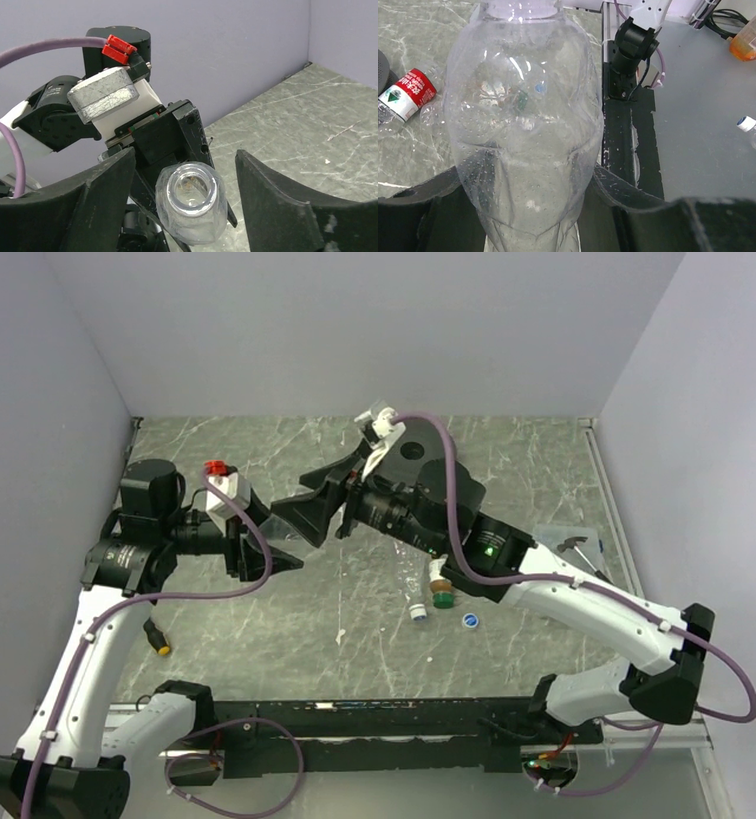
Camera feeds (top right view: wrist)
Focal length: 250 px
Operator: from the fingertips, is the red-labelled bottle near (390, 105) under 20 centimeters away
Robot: no
